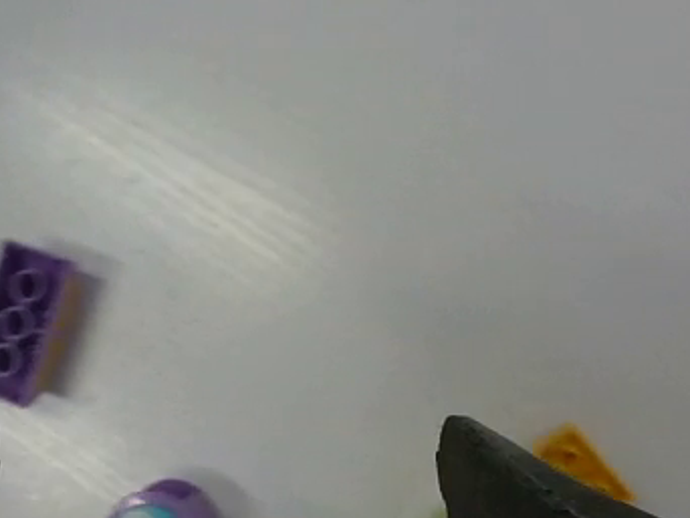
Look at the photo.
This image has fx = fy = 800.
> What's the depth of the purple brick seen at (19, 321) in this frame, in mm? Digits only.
314
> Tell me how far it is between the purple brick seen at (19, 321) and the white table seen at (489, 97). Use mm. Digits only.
211
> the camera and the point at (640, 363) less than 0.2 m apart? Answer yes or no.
No
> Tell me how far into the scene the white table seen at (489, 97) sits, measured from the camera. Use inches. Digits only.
13.0
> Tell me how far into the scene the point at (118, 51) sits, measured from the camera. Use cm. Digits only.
34.2
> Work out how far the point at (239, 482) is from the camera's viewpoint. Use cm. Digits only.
31.7
